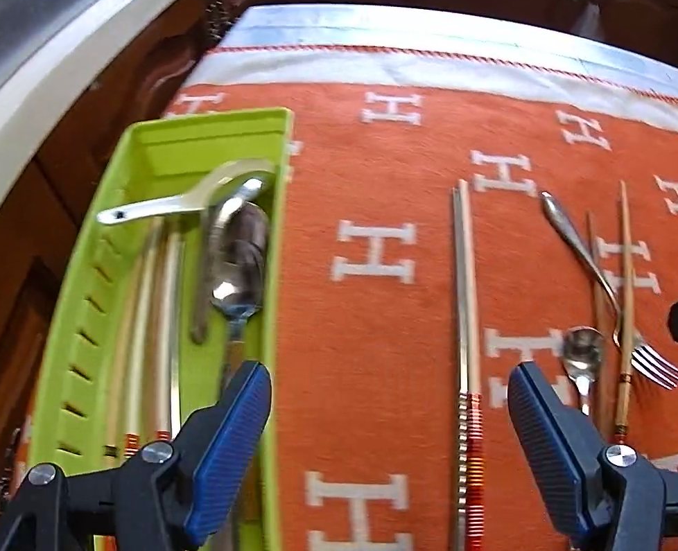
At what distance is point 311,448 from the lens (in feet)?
0.630

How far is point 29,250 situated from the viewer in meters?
0.268

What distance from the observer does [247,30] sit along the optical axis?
1.447ft

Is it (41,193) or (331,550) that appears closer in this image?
(331,550)

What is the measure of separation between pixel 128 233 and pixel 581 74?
46.7 centimetres

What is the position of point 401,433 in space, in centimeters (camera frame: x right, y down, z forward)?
(2.9, 7.6, 19.4)

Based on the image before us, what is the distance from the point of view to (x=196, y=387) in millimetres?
207

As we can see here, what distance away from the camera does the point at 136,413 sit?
7.72 inches

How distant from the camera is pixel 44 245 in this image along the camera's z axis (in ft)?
0.941

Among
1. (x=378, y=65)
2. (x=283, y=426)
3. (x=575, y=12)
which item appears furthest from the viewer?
(x=575, y=12)

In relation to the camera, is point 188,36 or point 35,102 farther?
point 188,36

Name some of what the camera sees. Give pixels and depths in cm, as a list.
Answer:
- fork (607, 290): 22.7 cm

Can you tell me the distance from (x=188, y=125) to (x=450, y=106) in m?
0.216

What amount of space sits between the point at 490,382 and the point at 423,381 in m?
0.035

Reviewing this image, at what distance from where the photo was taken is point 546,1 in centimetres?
76.8

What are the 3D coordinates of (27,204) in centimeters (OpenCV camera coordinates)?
(-24.1, -5.1, 26.0)

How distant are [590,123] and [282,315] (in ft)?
1.062

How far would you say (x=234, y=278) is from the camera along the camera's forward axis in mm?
223
